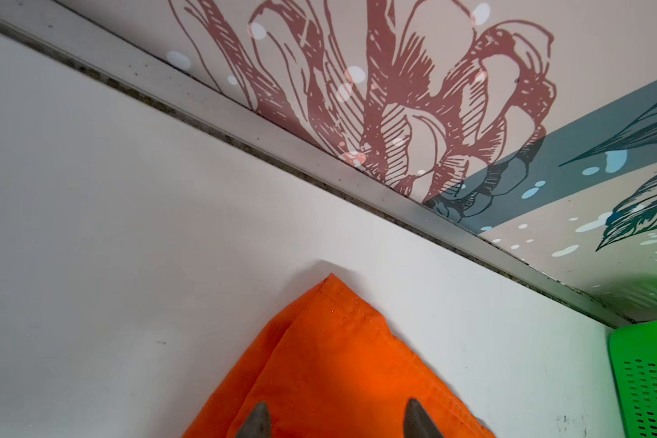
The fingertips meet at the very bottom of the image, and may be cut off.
Question: How far forward of the tool tip is the orange cloth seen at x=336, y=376, along the tool axis, in centimeters?
Answer: 4.9 centimeters forward.

